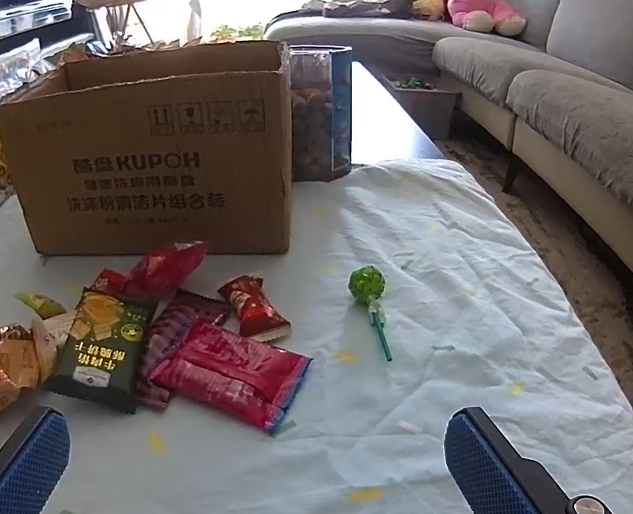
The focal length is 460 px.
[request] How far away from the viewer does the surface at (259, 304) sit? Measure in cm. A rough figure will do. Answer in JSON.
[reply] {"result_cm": 29}
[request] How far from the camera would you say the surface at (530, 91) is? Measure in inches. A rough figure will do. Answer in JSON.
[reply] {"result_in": 44}
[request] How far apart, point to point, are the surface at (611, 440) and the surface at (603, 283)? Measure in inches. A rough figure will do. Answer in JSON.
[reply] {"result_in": 38}
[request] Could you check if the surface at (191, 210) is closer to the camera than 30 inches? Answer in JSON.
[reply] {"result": true}
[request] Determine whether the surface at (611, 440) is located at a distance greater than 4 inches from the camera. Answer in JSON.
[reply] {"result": true}
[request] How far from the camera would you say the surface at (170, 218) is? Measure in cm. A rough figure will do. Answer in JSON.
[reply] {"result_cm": 35}
